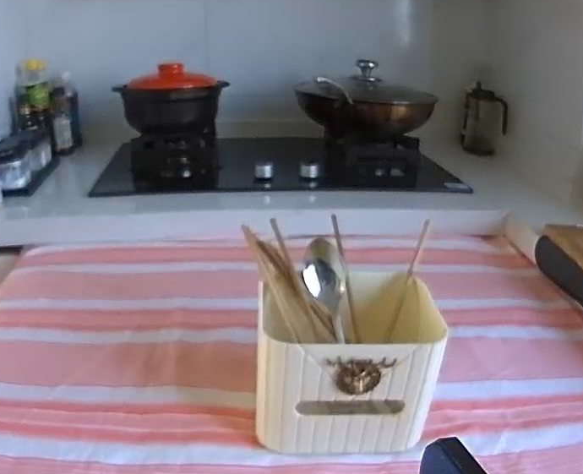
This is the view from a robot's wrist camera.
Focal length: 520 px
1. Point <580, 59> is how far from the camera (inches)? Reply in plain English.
Point <580, 59> is at a depth of 37.3 in.
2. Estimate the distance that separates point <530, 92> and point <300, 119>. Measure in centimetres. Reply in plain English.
The estimated distance from point <300, 119> to point <530, 92> is 60.9 cm.
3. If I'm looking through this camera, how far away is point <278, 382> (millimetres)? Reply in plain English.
From where the picture was taken, point <278, 382> is about 412 mm away.
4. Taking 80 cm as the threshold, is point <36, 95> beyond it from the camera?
Yes.
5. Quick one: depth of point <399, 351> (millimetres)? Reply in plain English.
The depth of point <399, 351> is 402 mm.
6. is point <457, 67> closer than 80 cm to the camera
No.
